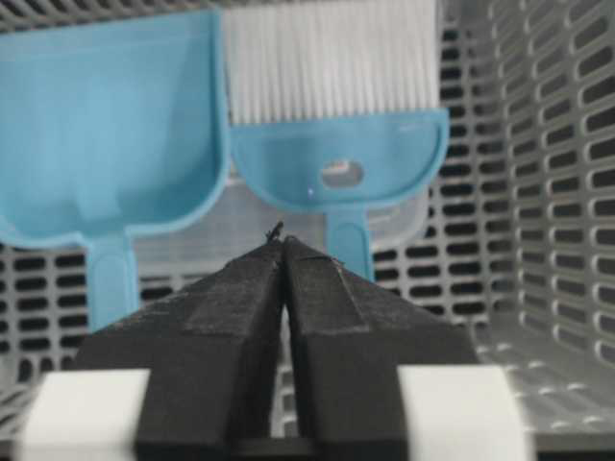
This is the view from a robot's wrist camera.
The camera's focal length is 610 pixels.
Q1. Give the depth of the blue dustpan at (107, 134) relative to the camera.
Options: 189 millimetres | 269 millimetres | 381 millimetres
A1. 381 millimetres

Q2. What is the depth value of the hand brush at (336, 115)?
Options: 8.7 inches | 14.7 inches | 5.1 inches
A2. 14.7 inches

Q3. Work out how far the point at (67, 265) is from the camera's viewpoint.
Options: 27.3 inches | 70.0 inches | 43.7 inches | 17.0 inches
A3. 17.0 inches

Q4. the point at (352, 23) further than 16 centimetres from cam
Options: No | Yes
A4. Yes

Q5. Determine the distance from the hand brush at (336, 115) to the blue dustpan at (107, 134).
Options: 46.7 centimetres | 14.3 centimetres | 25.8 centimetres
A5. 14.3 centimetres

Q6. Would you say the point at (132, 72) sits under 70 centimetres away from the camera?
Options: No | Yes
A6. Yes

